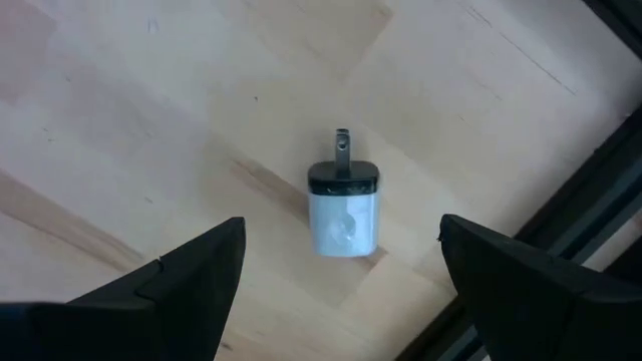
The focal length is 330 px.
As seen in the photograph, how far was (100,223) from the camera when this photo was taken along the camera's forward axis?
0.16m

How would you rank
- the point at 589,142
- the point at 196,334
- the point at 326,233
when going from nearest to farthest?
the point at 196,334
the point at 326,233
the point at 589,142

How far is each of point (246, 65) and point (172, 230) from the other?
0.09m

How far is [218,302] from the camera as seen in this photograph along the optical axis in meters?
0.08

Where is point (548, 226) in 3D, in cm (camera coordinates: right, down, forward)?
(11.3, 2.3, 16.1)

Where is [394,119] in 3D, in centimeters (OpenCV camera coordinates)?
(3.5, -2.9, 15.4)

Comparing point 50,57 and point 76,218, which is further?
point 76,218

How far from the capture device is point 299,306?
0.18 meters

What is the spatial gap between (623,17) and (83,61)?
0.774 feet

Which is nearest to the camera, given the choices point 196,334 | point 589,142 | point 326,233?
point 196,334

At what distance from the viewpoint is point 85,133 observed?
152 millimetres

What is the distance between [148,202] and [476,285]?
149 millimetres

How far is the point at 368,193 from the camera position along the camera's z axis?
0.13 m

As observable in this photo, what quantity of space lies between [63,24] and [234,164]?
9.3 cm

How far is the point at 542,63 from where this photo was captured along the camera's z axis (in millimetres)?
150

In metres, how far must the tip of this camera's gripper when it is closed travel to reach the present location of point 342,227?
0.03

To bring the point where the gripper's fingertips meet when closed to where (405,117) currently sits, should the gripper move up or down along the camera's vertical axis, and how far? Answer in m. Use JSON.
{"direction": "up", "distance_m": 0.048}

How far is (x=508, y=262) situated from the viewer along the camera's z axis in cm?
7.5

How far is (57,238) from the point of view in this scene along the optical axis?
16.5 centimetres

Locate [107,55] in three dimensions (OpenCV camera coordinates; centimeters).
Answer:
(-9.4, -5.5, 14.3)

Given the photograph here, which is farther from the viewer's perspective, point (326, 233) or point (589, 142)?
point (589, 142)

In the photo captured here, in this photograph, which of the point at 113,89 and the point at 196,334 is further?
the point at 113,89

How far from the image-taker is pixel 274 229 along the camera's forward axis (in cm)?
16.8

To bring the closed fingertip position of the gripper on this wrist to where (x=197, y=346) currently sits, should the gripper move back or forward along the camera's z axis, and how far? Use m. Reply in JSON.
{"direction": "back", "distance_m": 0.036}

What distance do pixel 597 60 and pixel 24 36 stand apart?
10.08 inches

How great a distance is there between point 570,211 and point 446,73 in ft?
0.30

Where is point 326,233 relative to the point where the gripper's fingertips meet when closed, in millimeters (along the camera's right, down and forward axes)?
(-8, 4, 29)
